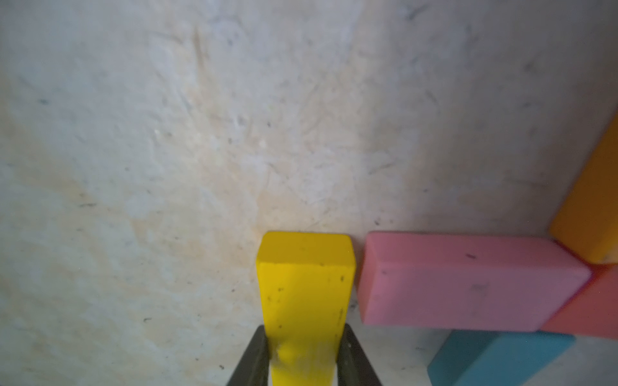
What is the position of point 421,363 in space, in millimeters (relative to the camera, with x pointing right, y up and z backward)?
(63, -82, -117)

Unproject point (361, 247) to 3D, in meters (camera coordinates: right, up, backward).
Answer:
(0.020, -0.015, -0.076)

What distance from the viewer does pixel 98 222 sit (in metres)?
0.07

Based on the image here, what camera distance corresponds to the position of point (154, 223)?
0.07m

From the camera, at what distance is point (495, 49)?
45 millimetres

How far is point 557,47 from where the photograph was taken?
0.04m

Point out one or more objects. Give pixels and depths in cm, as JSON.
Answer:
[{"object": "yellow block", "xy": [306, 284], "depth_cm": 6.5}, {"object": "pink block", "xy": [461, 280], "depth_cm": 6.3}]

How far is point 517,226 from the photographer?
6.9 cm

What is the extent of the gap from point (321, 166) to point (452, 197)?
0.132 feet

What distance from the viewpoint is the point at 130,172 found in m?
0.06

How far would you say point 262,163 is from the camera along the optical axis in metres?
0.06

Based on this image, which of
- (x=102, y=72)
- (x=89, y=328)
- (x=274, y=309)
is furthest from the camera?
(x=89, y=328)

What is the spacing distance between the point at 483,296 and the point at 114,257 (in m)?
0.13

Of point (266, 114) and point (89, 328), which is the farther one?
point (89, 328)

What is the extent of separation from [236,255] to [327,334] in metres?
0.04

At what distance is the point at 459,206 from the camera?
0.216 ft
